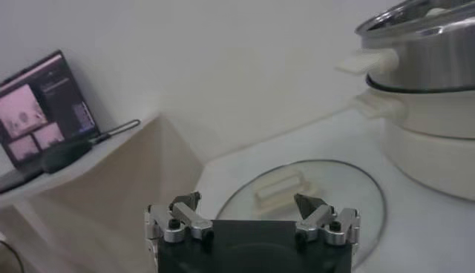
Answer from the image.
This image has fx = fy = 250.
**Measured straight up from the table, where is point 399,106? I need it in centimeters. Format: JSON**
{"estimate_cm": 12.7}

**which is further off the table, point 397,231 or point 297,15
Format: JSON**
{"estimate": "point 297,15"}

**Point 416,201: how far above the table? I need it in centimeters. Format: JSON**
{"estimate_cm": 0.0}

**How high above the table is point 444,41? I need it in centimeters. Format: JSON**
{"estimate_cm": 19.1}

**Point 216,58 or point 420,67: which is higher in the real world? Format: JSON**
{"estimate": "point 216,58"}

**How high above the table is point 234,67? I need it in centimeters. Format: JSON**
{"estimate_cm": 21.4}

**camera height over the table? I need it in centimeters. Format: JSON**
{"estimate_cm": 26.6}

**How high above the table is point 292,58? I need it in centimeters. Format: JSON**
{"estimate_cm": 17.8}

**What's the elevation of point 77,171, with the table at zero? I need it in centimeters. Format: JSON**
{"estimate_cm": 19.1}

